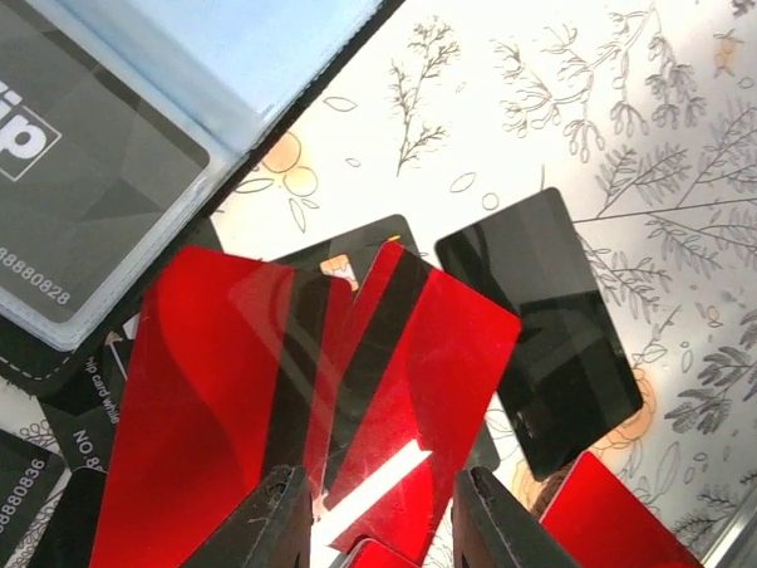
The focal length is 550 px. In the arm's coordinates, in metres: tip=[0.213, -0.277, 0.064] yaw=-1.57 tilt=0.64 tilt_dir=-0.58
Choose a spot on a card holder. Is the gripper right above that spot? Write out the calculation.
Card holder: pixel (235, 55)
Where the gripper would land: (305, 445)
Error right in the picture ≈ -0.021 m
Error up in the picture ≈ 0.100 m
Picture right, in the arm's axes = (cos(yaw), sin(yaw)) = (cos(-1.57), sin(-1.57)) = (0.001, -1.000)
Picture up, in the arm's axes = (-sin(yaw), cos(yaw)) = (1.000, 0.001)
Move = error right × picture right + error up × picture up = -0.021 × (0.001, -1.000) + 0.100 × (1.000, 0.001) = (0.100, 0.021) m
New position = tip + move = (0.213, -0.277) + (0.100, 0.021) = (0.313, -0.256) m
Distance to move = √(0.100² + 0.021²) = 0.102 m
Lined up (within 0.02 m)? 0.102 ≥ 0.02, so no
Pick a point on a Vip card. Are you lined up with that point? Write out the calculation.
Vip card: pixel (3, 165)
Where the gripper would land: (305, 445)
Error right in the picture ≈ -0.071 m
Error up in the picture ≈ 0.067 m
Picture right, in the arm's axes = (cos(yaw), sin(yaw)) = (cos(-1.57), sin(-1.57)) = (0.001, -1.000)
Picture up, in the arm's axes = (-sin(yaw), cos(yaw)) = (1.000, 0.001)
Move = error right × picture right + error up × picture up = -0.071 × (0.001, -1.000) + 0.067 × (1.000, 0.001) = (0.067, 0.071) m
New position = tip + move = (0.213, -0.277) + (0.067, 0.071) = (0.280, -0.206) m
Distance to move = √(0.067² + 0.071²) = 0.098 m
Lined up (within 0.02 m)? 0.098 ≥ 0.02, so no
